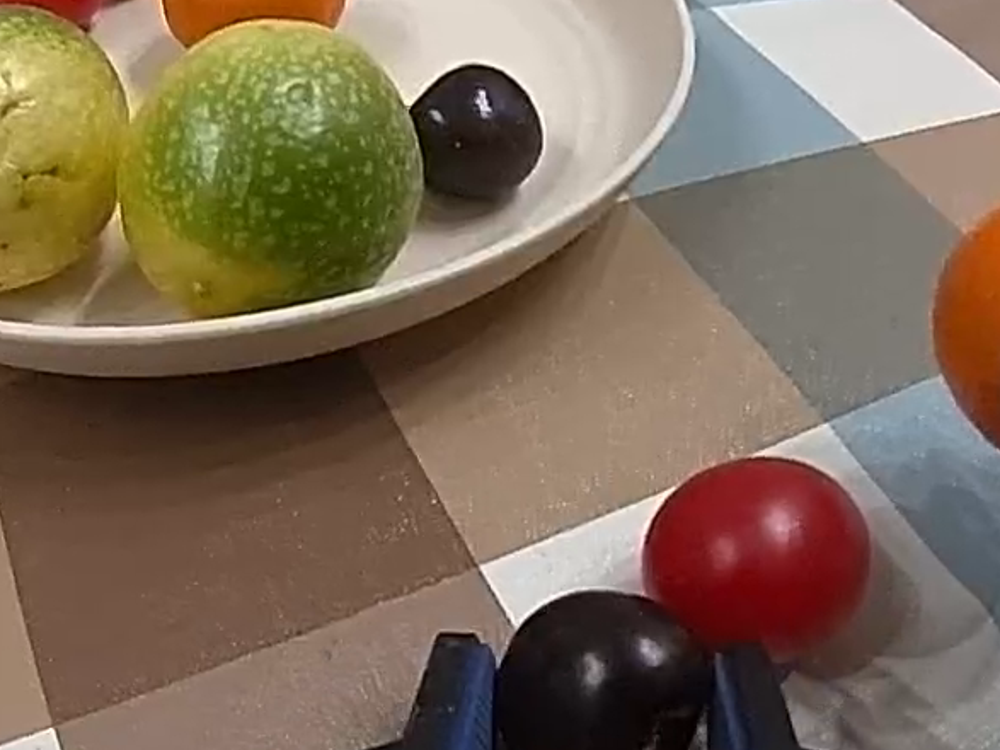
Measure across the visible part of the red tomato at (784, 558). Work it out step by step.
Actual span ~ 2.9 cm
Endpoints: (648, 531), (868, 576)
Apparent span = sqrt((868 - 648)**2 + (576 - 531)**2) = 225 px
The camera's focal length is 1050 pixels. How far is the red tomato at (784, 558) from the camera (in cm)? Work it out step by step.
Depth = focal length * actual span / apparent span = 1050 * 2.9 / 225 = 13.5 cm
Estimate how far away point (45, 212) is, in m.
0.15
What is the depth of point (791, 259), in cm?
20.6
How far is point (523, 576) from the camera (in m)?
0.15
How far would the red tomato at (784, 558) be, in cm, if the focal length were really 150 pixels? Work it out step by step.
Depth = focal length * actual span / apparent span = 150 * 2.9 / 225 = 1.9 cm
